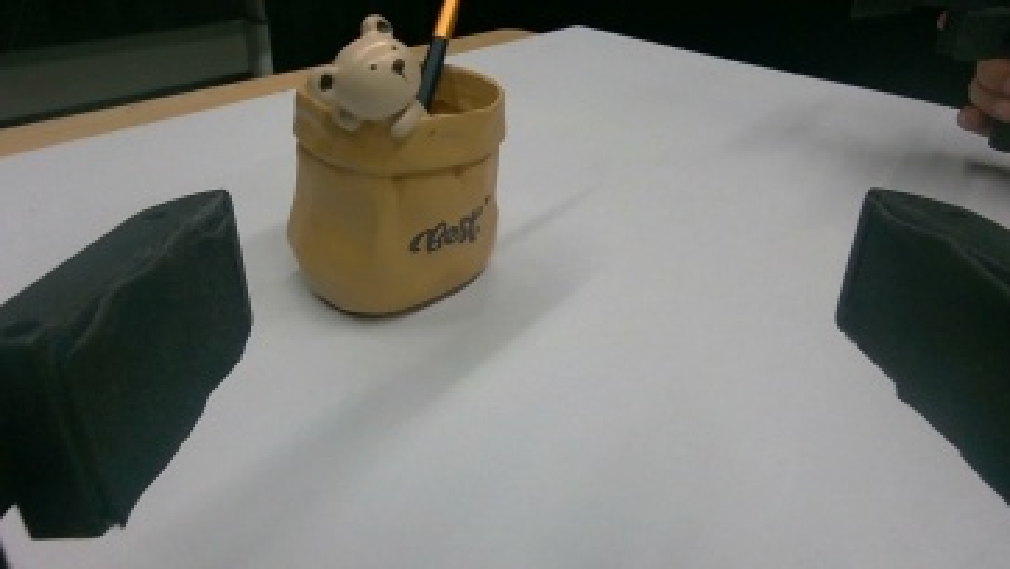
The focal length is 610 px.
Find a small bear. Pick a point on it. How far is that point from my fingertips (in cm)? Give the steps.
Where the fingertips would meet: at (556, 245), depth ≈ 11.2 cm
Small bear: at (369, 85), depth ≈ 17.8 cm
Ahead = object depth − fingertip depth = 17.8 − 11.2 = 6.6 cm
Right of the fingertips ≈ -4.9 cm
Down from the fingertips ≈ -4.6 cm
Straight-line distance = √(ahead² + right² + down²) = √(6.6² + (-4.9)² + (-4.6)²) = 9.4 cm
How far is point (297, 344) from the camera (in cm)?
21.5
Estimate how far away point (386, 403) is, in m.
0.194
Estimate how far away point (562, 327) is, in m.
0.234
